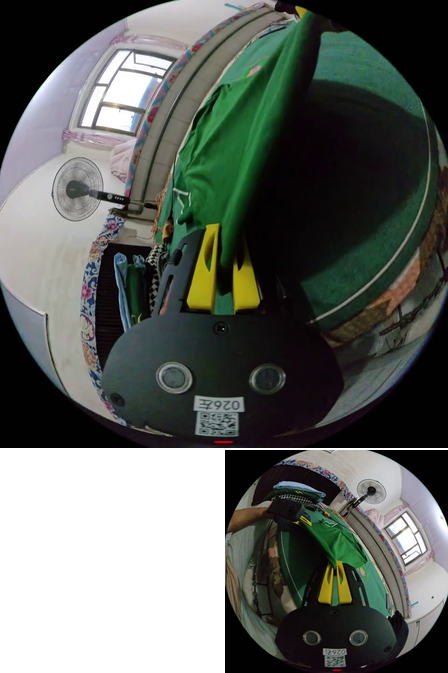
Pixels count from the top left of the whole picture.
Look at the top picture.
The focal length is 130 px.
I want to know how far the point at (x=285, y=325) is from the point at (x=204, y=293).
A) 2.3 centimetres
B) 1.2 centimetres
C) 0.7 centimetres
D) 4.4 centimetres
D
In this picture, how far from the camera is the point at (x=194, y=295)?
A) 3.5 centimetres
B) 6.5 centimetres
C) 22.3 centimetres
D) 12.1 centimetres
B
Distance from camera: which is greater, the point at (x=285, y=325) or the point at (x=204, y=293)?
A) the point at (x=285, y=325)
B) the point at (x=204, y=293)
B
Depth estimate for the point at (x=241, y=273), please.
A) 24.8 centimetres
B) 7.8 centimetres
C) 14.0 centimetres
B
